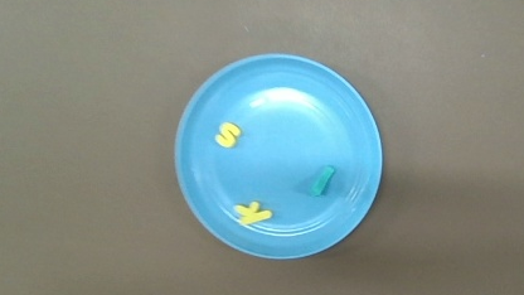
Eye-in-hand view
will need to grip the blue plate near column 279, row 144, how wide is it
[centimeters] Tell me briefly.

Looks like 19.6 cm.

What's the depth to the blue plate near column 279, row 144? [centimeters] Tell me briefly.

It's 48.2 cm away.

